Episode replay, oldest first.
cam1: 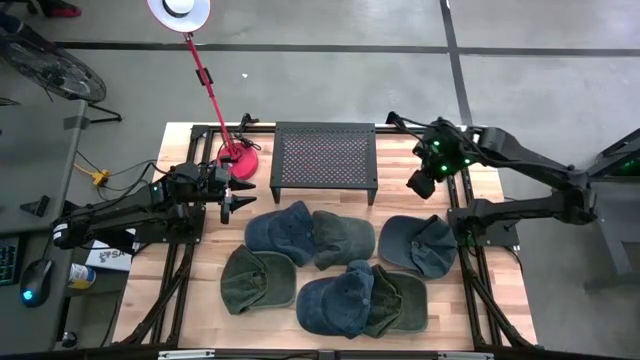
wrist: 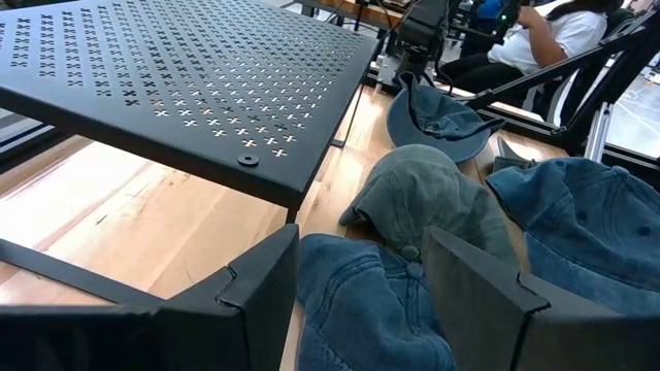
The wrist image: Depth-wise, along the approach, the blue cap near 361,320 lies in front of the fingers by 85 mm.
